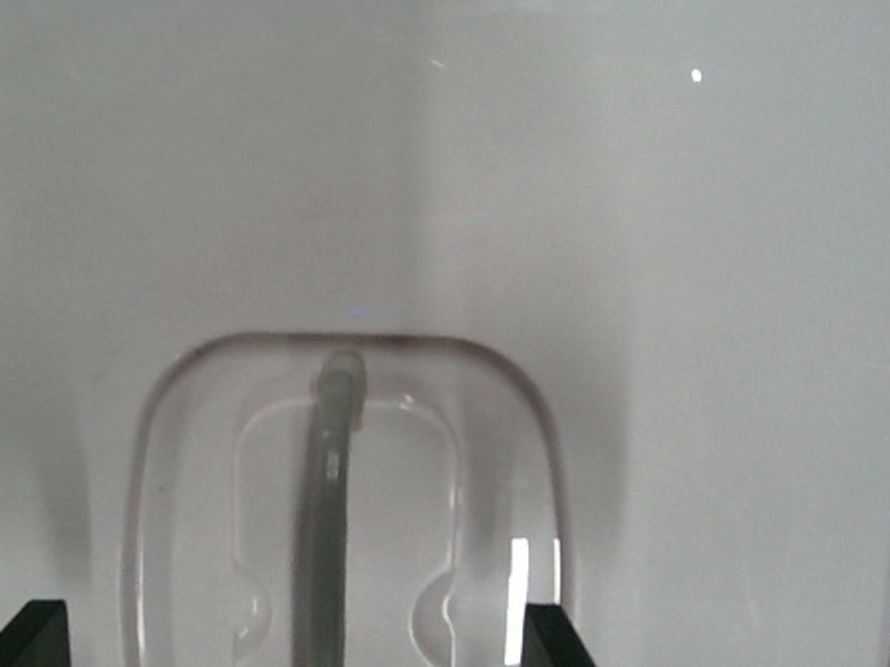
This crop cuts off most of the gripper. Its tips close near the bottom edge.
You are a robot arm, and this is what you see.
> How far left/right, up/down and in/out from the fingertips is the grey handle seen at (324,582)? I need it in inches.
right by 0.2 inches, up by 0.5 inches, forward by 0.1 inches
